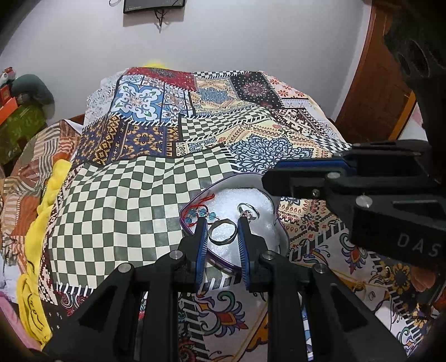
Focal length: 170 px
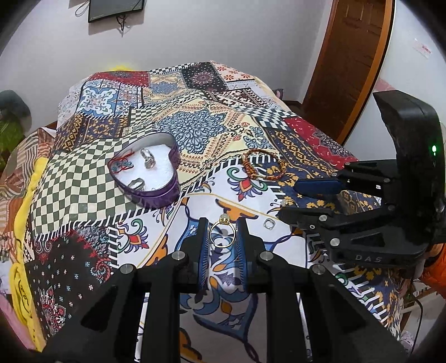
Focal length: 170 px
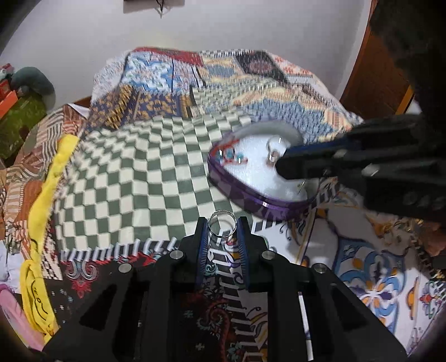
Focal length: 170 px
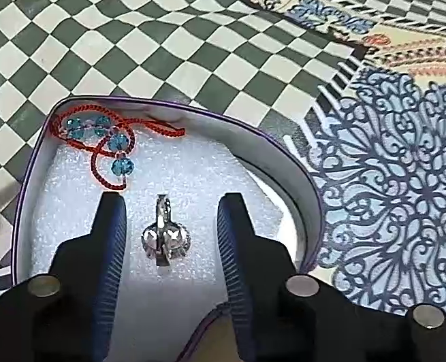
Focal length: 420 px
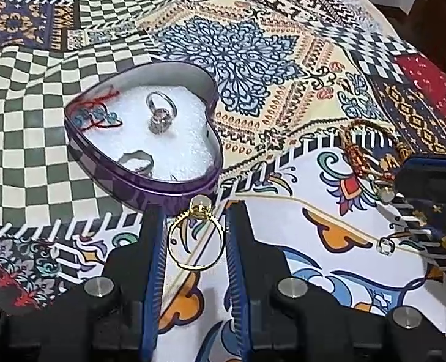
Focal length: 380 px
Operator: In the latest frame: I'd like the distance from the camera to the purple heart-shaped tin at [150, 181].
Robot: Roughly 199 millimeters.
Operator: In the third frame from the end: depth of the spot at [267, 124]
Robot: The spot at [267, 124] sits about 177 millimeters away.
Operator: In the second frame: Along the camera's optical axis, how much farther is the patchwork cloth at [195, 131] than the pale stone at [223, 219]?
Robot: Roughly 119 millimeters.
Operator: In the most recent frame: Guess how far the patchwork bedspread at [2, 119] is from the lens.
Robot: It's roughly 227 millimeters from the lens.
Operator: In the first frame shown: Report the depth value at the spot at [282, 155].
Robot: I'd estimate 240 millimeters.
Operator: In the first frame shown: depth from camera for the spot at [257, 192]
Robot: About 177 millimeters.
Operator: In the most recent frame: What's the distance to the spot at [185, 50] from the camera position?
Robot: The spot at [185, 50] sits about 297 millimeters away.
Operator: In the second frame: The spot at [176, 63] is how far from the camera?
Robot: The spot at [176, 63] sits about 1086 millimeters away.
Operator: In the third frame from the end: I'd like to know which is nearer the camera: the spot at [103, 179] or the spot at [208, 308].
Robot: That's the spot at [208, 308].
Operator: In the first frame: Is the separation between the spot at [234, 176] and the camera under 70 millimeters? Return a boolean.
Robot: False
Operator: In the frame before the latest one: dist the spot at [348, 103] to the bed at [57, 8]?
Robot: About 145 millimeters apart.
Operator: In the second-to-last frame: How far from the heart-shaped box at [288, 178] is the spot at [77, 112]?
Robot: Around 77 millimeters, point to point.
